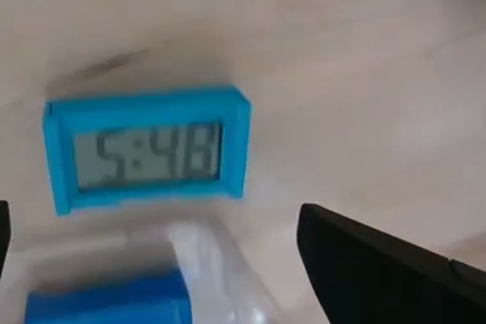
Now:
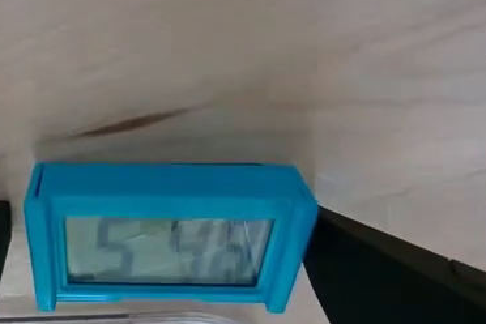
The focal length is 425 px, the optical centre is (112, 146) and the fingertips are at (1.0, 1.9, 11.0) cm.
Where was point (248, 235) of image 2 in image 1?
[207, 137]
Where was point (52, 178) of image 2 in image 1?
[60, 108]
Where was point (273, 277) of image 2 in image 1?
[229, 168]
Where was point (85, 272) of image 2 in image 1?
[90, 181]
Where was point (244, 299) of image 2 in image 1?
[213, 189]
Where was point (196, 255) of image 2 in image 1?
[171, 157]
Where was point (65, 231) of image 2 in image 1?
[74, 147]
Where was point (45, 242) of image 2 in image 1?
[59, 158]
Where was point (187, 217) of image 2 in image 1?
[160, 124]
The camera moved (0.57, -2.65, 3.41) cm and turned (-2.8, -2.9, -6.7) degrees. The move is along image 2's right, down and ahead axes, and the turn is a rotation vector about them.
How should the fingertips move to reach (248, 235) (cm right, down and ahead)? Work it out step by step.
Match in image 1: (207, 137)
Lens distortion: small
With the camera's turn undone = (207, 137) rotated by (2.8, 2.9, 6.7) degrees = (232, 129)
Shift in y = 129 − 235 = -106 px
Pixels from centre = 129 − 146 = -17 px
Depth = (focal length × move down − pixels from centre × move ahead) / shift = (425 × (-2.65) − (-17) × 3.41) / (-106) = (-1126.25 − (-57.97)) / (-106) = -1068.28 / (-106) = 10.1 cm
Right of the camera = (x − centre x) × depth / focal length = (248 − 112) × 10.1 / 425 = 3.2 cm
Down from the camera = (y − centre y) × depth / focal length = (235 − 146) × 10.1 / 425 = 2.1 cm
From the fingertips = (right, down, depth) − fingertips = (3.2, 2.1, 10.1) − (1.0, 1.9, 11.0) = (2.2, 0.2, -0.9) cm
If I closed now, would that point be between the fingertips? maybe
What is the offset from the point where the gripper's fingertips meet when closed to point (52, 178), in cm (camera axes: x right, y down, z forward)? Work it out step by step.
Match in image 1: (60, 108)
Lens distortion: small
With the camera's turn undone = (60, 108) rotated by (2.8, 2.9, 6.7) degrees = (87, 83)
Shift in y = 83 − 178 = -95 px
Pixels from centre = 83 − 146 = -63 px
Depth = (focal length × move down − pixels from centre × move ahead) / shift = (425 × (-2.65) − (-63) × 3.41) / (-95) = (-1126.25 − (-214.83)) / (-95) = -911.42 / (-95) = 9.6 cm
Right of the camera = (x − centre x) × depth / focal length = (52 − 112) × 9.6 / 425 = -1.4 cm
Down from the camera = (y − centre y) × depth / focal length = (178 − 146) × 9.6 / 425 = 0.7 cm
From the fingertips = (right, down, depth) − fingertips = (-1.4, 0.7, 9.6) − (1.0, 1.9, 11.0) = (-2.4, -1.2, -1.4) cm
If I closed now, would that point be between the fingertips? maybe
